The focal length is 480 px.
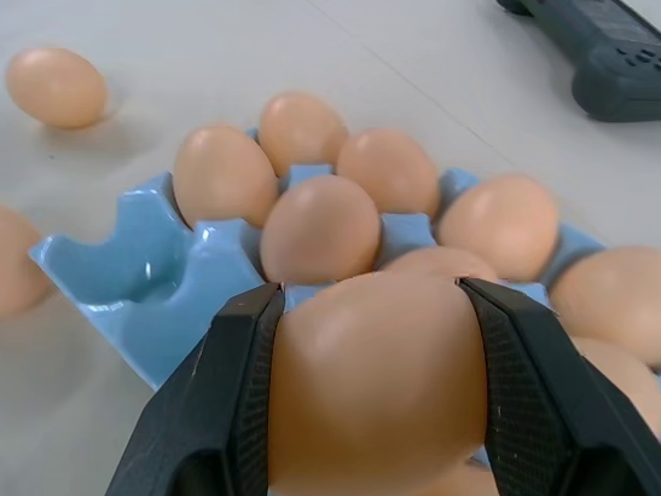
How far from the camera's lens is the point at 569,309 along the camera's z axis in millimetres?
156

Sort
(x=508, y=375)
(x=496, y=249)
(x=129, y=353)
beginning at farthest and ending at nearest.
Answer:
(x=496, y=249) → (x=129, y=353) → (x=508, y=375)

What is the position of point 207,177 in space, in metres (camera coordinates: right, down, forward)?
(-0.049, -0.028, 0.191)

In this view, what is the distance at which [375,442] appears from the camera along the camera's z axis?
0.241 ft

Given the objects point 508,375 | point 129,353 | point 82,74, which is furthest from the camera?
point 82,74

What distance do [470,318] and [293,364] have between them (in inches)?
1.28

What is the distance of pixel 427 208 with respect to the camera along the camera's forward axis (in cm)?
19.1

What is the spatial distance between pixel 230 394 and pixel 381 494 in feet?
0.109

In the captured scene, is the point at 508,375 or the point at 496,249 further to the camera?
the point at 496,249

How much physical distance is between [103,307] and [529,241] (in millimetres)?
147

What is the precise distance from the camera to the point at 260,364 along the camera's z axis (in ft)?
0.233

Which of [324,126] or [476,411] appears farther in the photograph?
[324,126]

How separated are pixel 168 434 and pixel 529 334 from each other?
0.169 ft

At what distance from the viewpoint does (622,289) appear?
6.10 inches

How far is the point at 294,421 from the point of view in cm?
7.5

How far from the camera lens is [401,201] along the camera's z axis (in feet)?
0.615

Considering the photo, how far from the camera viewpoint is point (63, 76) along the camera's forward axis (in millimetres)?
258

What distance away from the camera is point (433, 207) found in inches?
7.61

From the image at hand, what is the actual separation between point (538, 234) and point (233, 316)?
0.136 m

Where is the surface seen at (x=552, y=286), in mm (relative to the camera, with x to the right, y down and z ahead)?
(82, 14, 173)

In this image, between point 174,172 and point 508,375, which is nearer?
point 508,375

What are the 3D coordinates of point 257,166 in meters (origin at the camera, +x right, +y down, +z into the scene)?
(-0.031, -0.035, 0.203)

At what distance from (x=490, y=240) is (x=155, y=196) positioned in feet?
0.427
